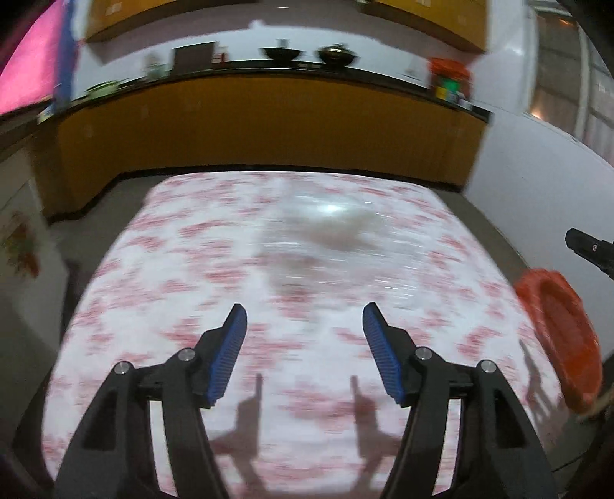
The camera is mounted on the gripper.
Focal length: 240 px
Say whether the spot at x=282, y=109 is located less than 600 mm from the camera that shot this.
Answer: No
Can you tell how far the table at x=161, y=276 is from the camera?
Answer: About 212 mm
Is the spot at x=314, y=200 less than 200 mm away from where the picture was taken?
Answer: No
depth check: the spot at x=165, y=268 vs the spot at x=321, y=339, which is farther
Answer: The spot at x=165, y=268
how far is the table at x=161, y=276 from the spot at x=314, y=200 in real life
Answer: About 236 mm
